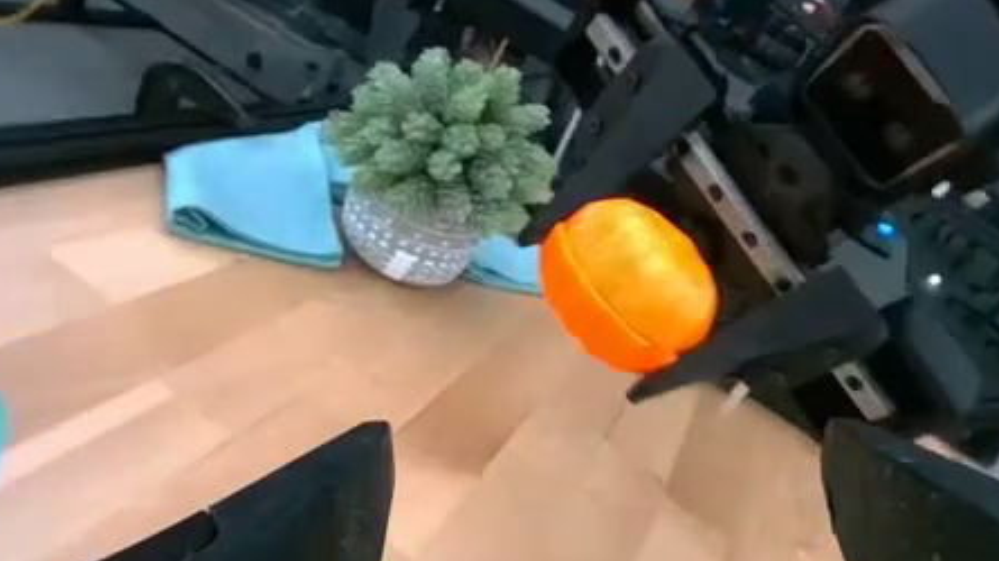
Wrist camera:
I'd like to know the width of the orange pumpkin-shaped toy. Reply in plain English.
Maybe 4.4 cm.

So how far away from us is the orange pumpkin-shaped toy in this picture? Reply in plain English.
I'd estimate 20.3 cm.

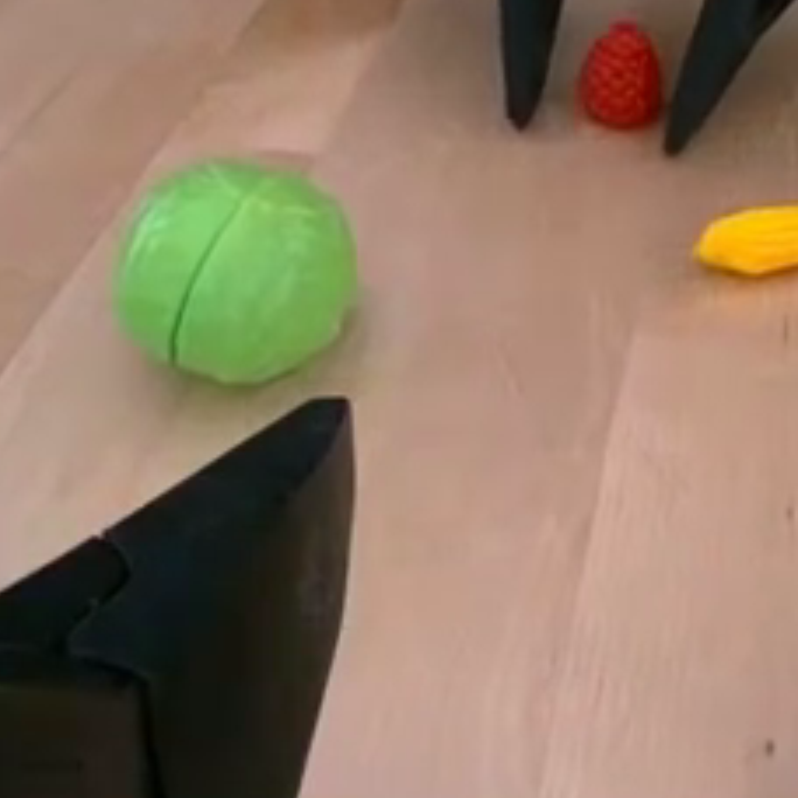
I'd like to know the width of the green cabbage-like ball. Reply in plain English.
Maybe 4.9 cm.

So how far away from us is the green cabbage-like ball in this picture? Reply in plain English.
I'd estimate 23.0 cm.

